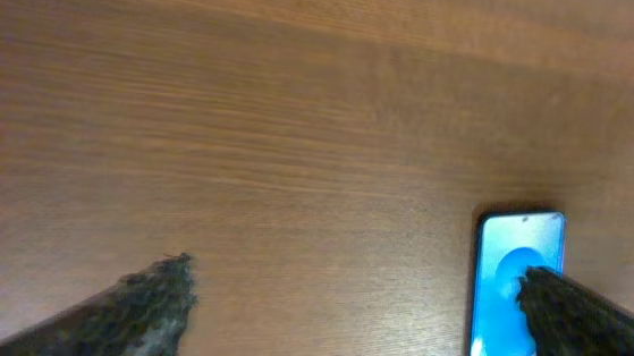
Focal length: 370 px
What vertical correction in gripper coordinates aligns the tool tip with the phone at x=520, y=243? down 0.115 m
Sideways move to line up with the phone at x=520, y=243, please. right 0.121 m
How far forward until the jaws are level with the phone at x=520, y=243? about 0.153 m
